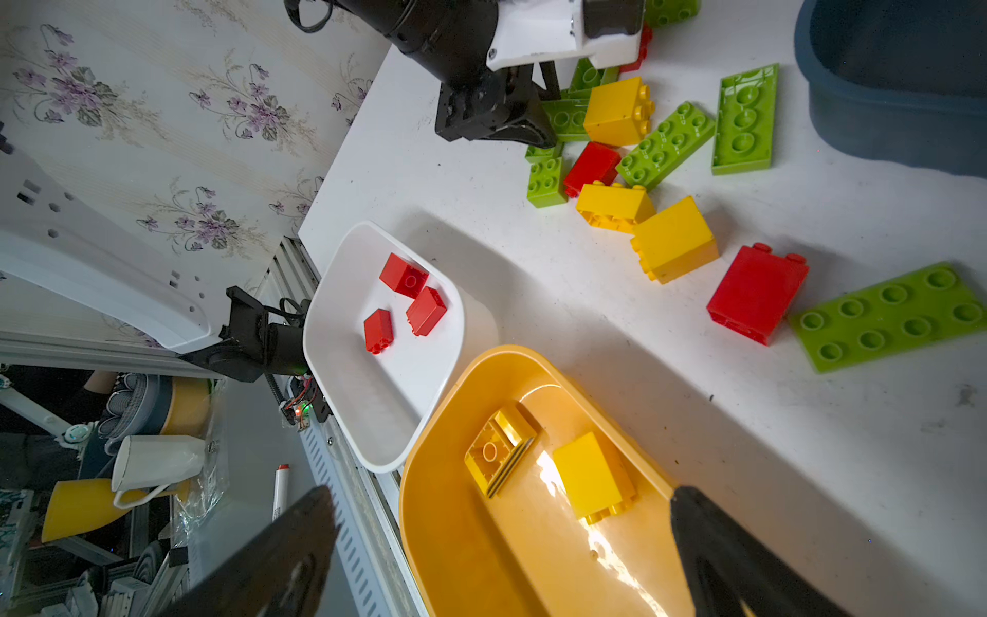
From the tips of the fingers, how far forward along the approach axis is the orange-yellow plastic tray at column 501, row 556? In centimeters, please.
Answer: approximately 9 cm
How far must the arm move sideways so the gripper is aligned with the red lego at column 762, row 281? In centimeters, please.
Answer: right 14 cm
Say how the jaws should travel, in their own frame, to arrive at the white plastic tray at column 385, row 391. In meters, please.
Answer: left 0.12 m, down 0.17 m and forward 0.24 m
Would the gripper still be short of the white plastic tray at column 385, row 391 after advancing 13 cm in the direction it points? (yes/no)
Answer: yes
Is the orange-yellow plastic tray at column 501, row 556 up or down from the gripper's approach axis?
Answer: down
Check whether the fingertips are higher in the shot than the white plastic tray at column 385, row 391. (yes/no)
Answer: no
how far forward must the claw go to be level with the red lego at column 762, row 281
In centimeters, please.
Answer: approximately 11 cm
